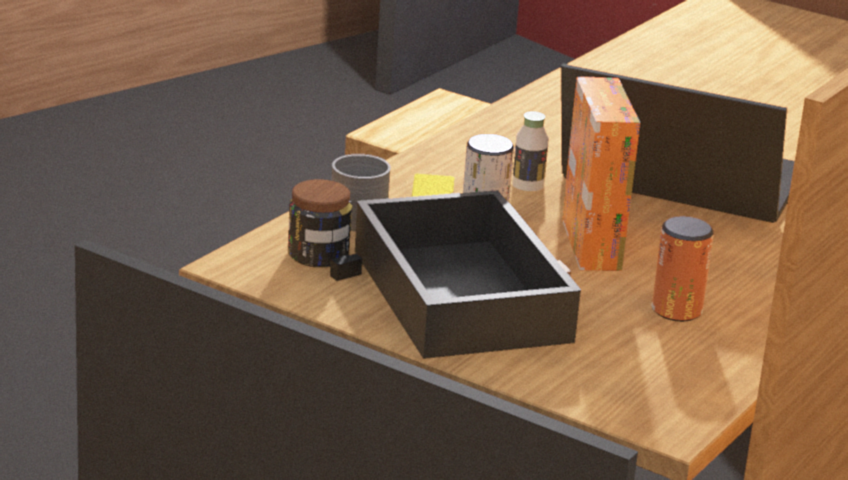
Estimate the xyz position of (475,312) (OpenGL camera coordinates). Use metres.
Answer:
(0.063, -0.088, -2.400)

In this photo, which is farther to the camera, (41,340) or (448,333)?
(41,340)

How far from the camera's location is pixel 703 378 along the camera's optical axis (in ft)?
7.895

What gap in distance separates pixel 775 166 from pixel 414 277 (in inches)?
24.22

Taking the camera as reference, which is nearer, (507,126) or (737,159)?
(737,159)

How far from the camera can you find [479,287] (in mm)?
2581

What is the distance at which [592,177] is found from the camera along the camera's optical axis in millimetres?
2592

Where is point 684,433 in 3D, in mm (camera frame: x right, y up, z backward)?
(302, -224, -2286)

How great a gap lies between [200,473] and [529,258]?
0.510m

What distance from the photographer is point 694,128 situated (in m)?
2.768

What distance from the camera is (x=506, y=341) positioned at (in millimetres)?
2433

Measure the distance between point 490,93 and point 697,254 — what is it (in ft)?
10.359

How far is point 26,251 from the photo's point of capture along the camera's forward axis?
4538mm

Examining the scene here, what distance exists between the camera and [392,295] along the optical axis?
2.507 metres

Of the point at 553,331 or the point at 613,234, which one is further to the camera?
the point at 613,234

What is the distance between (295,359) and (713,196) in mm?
833

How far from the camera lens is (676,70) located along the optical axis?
3366mm

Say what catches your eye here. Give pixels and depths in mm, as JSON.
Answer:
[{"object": "bottle", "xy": [531, 153], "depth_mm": 2849}, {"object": "laptop", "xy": [699, 146], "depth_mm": 2786}]
